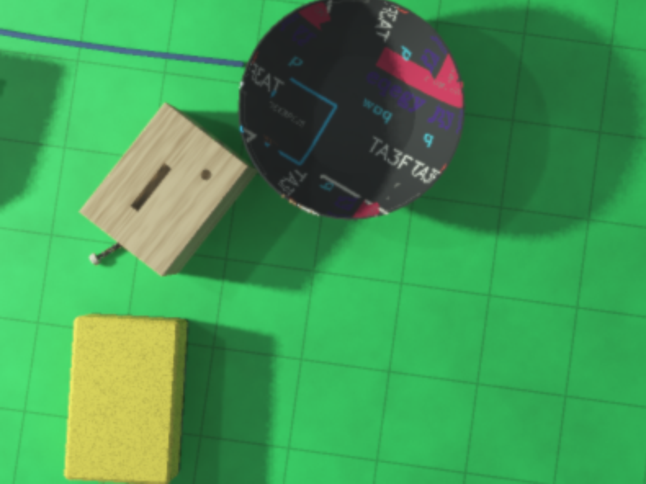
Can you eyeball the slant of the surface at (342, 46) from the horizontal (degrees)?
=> 40°
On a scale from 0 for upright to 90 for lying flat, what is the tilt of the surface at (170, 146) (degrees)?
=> 90°
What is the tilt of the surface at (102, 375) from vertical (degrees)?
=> 90°
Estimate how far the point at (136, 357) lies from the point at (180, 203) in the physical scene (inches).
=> 3.8 in
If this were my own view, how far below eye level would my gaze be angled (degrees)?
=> 85°
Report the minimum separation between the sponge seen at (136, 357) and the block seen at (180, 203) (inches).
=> 1.1 in
